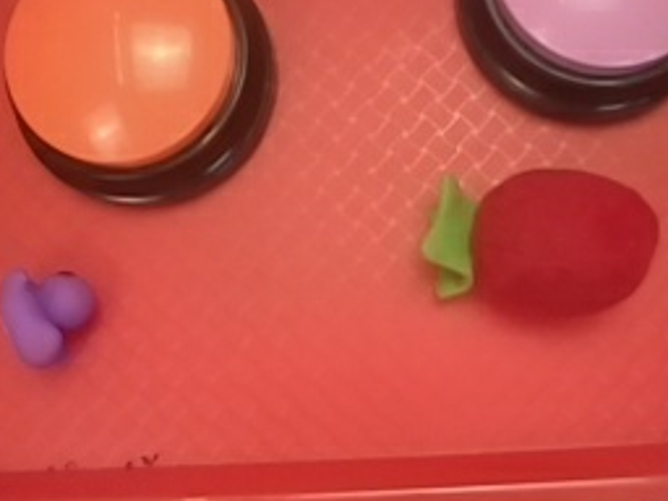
The distance between the lens and the point at (204,473) is twenty-eight centimetres.
Relative to the camera, the point at (332,126) sits at a depth of twenty-nine centimetres.
In camera coordinates, the point at (494,136) has a depth of twenty-eight centimetres.
